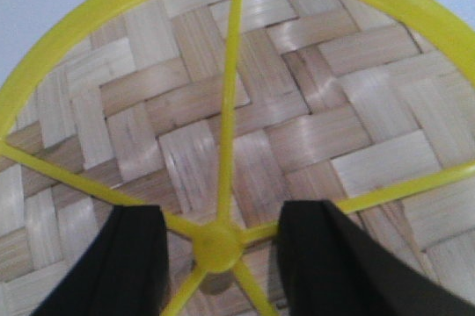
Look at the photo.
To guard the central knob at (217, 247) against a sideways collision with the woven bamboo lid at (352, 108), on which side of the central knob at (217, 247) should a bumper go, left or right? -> right
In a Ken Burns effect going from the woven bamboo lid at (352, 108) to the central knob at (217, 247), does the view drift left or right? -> left
